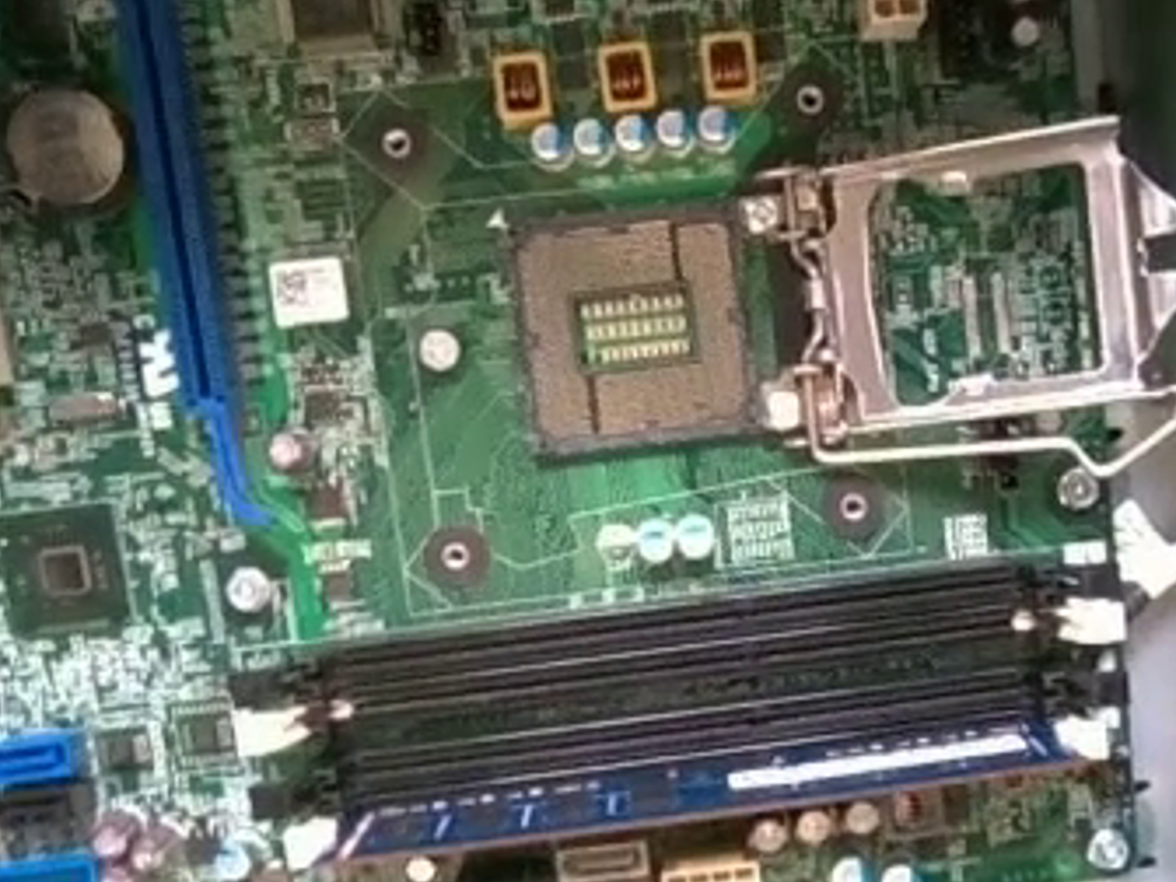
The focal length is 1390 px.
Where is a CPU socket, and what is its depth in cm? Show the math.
Pixel: (638, 327)
Opposite edges: (618, 216), (647, 445)
Apparent size = sqrt((647 - 618)^2 + (445 - 216)^2) = 231 px
True size ≈ 4.1 cm
Depth = focal length * true size / apparent size = 1390 * 4.1 / 231 = 24.7 cm
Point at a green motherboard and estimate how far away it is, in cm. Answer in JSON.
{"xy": [432, 446], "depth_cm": 25.4}
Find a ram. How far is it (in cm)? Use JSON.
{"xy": [673, 771], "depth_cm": 25.5}
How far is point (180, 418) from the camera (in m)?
0.251
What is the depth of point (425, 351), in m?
0.250
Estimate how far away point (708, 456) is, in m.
0.258
